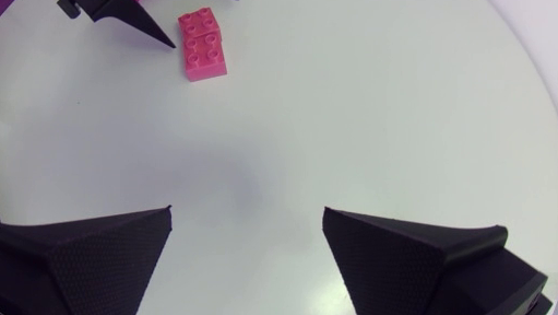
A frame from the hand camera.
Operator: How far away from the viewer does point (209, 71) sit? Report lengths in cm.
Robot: approx. 18.5 cm
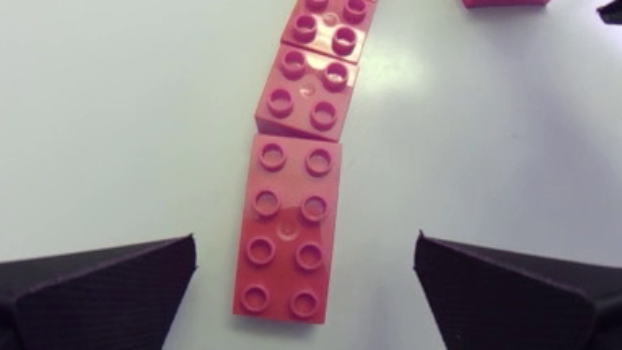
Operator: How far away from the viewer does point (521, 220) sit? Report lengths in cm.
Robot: approx. 14.7 cm
